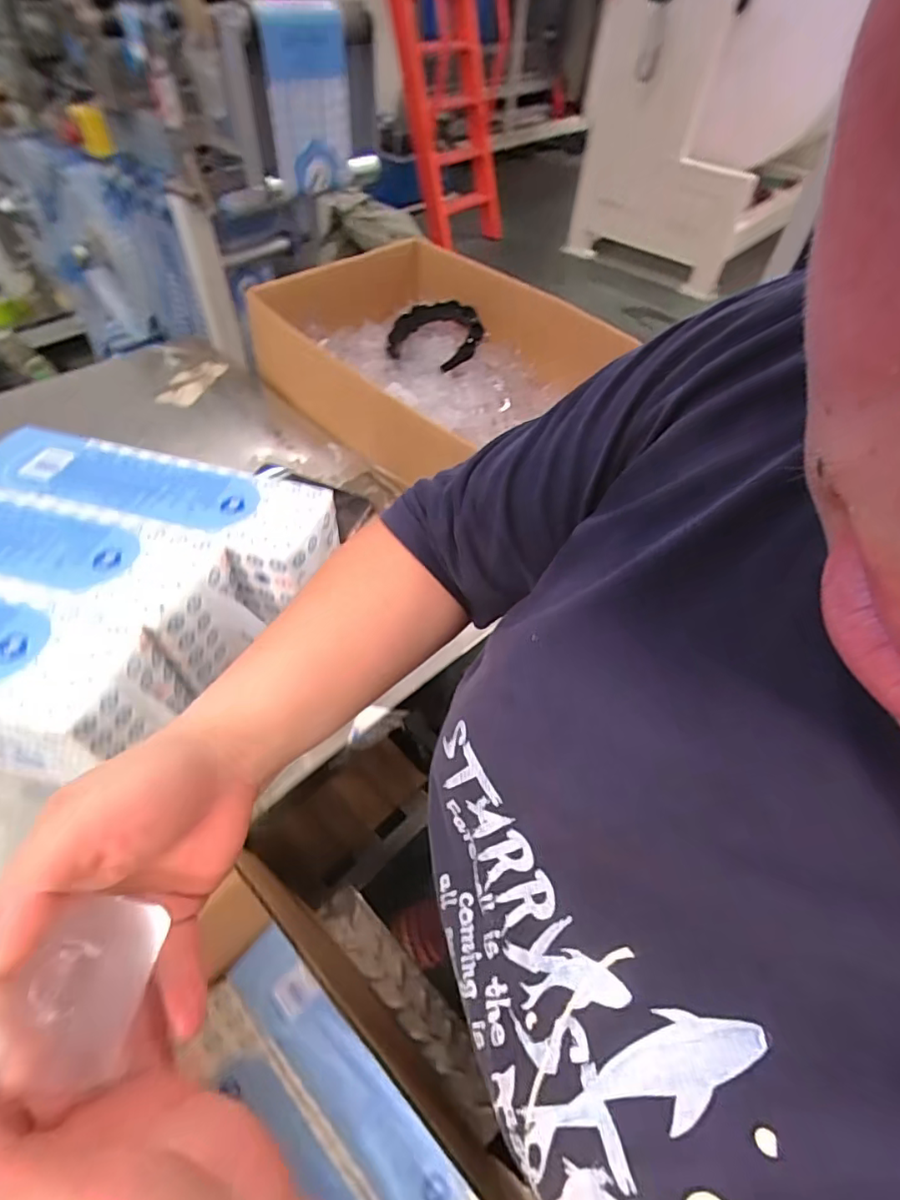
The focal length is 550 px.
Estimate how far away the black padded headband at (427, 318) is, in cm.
100.6
